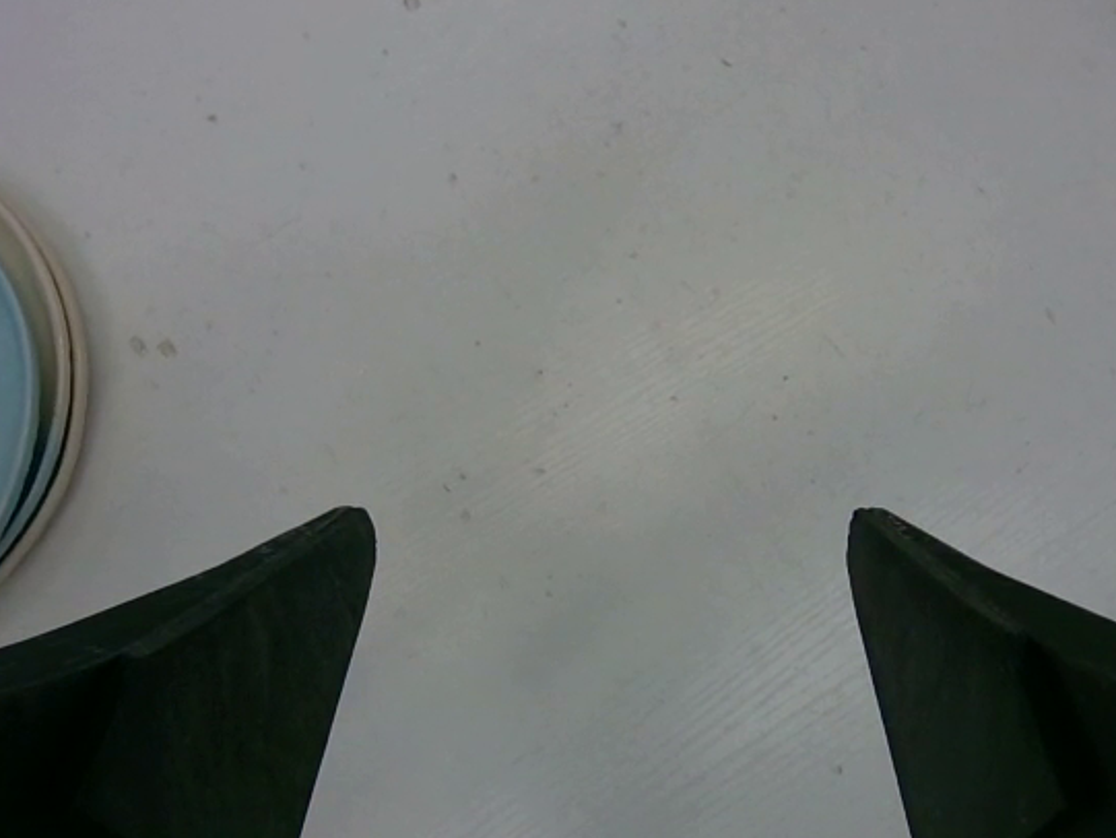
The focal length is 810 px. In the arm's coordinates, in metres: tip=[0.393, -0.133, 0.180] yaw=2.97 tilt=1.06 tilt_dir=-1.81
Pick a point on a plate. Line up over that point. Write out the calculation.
Plate: pixel (3, 339)
Where the gripper would land: (579, 553)
Error right in the picture ≈ -0.214 m
Error up in the picture ≈ 0.079 m
Picture right, in the arm's axes = (cos(yaw), sin(yaw)) = (cos(2.97), sin(2.97)) = (-0.985, 0.171)
Picture up, in the arm's axes = (-sin(yaw), cos(yaw)) = (-0.171, -0.985)
Move = error right · picture right + error up · picture up = -0.214 · (-0.985, 0.171) + 0.079 · (-0.171, -0.985) = (0.197, -0.114) m
New position = tip + move = (0.393, -0.133) + (0.197, -0.114) = (0.590, -0.247) m
Length of the move = √(0.197² + (-0.114)²) = 0.228 m
Lined up before the move (within 0.02 m)? 0.228 ≥ 0.02, so no
